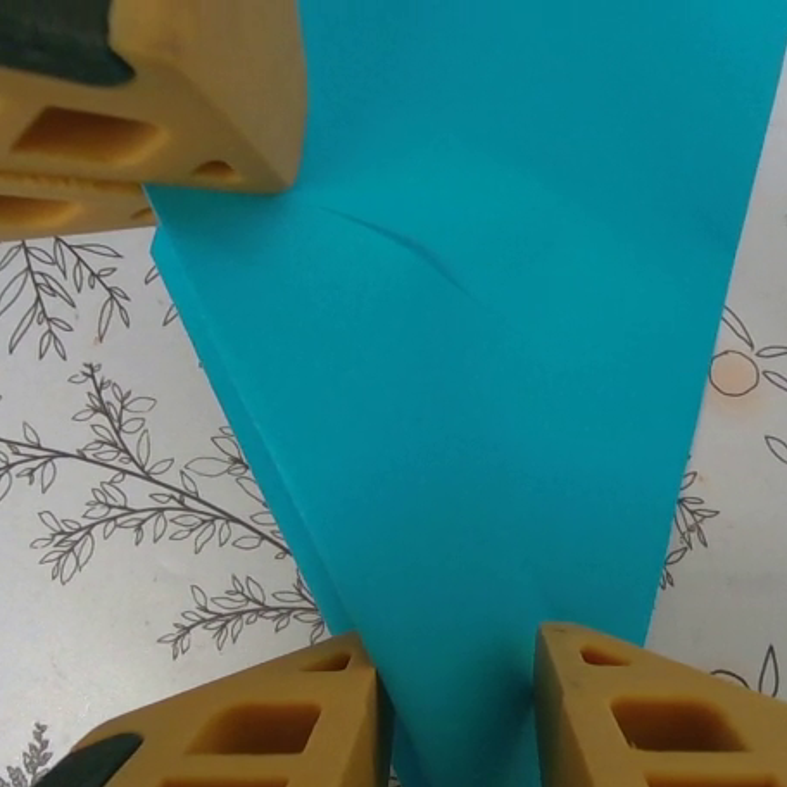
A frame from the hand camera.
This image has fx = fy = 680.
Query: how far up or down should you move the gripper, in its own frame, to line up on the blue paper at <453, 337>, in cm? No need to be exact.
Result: up 4
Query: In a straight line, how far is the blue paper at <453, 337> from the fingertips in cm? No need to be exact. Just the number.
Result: 5
